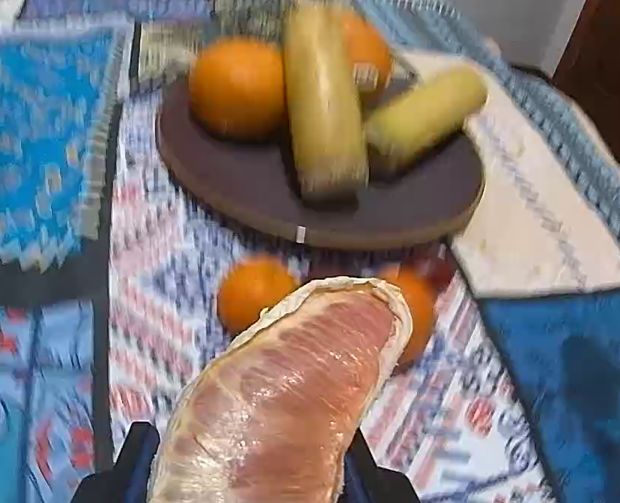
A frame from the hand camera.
Q1. What's the depth to pixel (598,99)?
A) 69.2 in
B) 119.1 in
A1. A

Q2. How far does the peeled pink pomelo segment at (290,357) sit from pixel (221,186)?
A) 9.8 in
B) 2.7 in
C) 5.1 in
A2. C

Q3. Which has the larger distance to the camera, pixel (408,491) or the peeled pink pomelo segment at (290,357)?
A) the peeled pink pomelo segment at (290,357)
B) pixel (408,491)
A3. A

